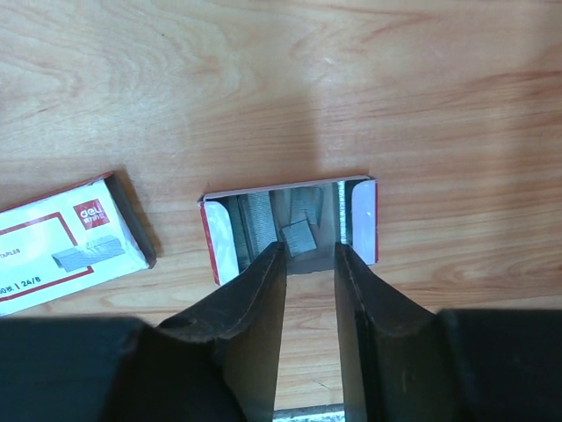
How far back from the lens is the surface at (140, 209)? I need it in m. around 0.158m
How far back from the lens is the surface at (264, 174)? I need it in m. around 0.155m
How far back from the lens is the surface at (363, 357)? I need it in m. around 0.068m
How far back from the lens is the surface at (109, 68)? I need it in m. around 0.139m
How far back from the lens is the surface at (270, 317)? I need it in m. around 0.105m
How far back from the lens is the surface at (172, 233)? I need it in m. around 0.162m
